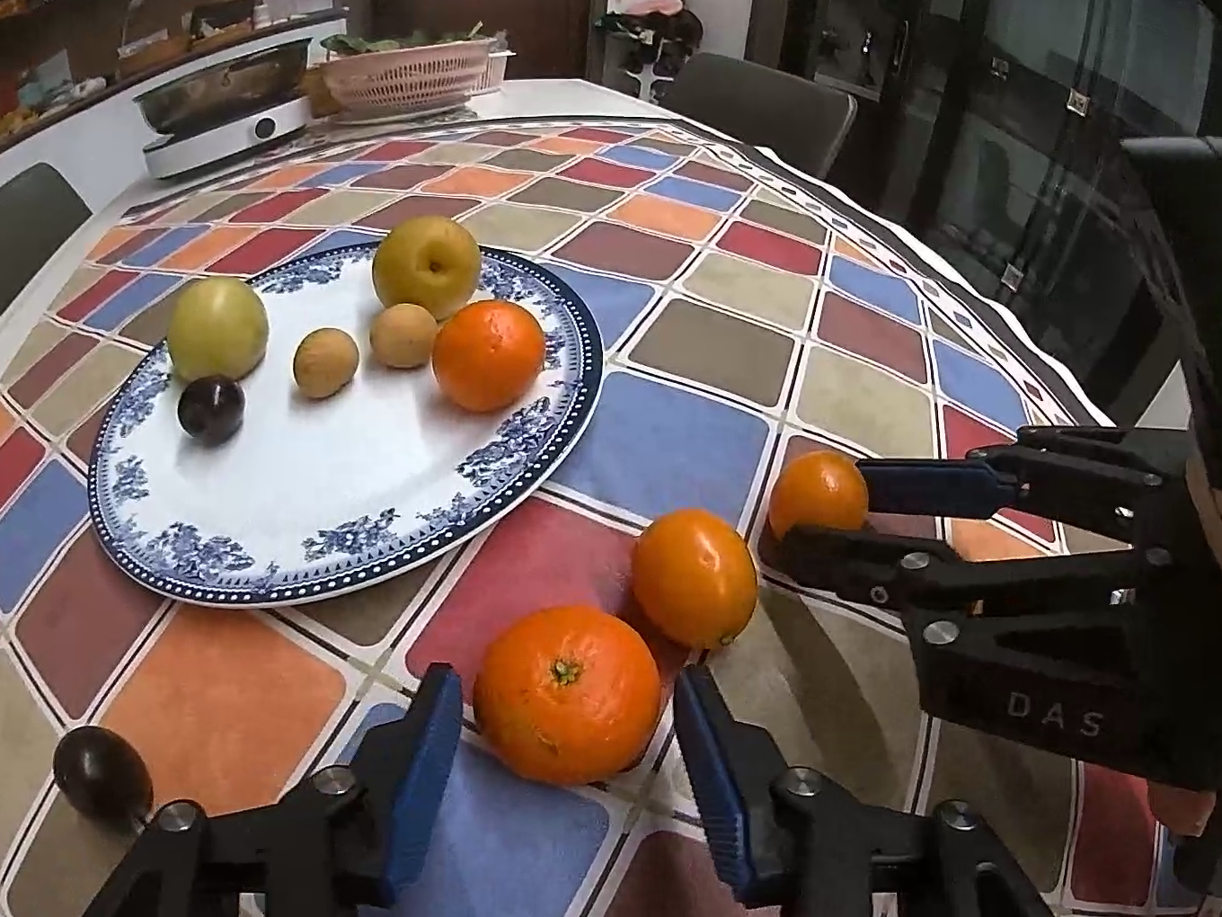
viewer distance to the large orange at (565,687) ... 0.106 m
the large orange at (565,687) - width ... 0.039 m
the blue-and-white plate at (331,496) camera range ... 0.168 m
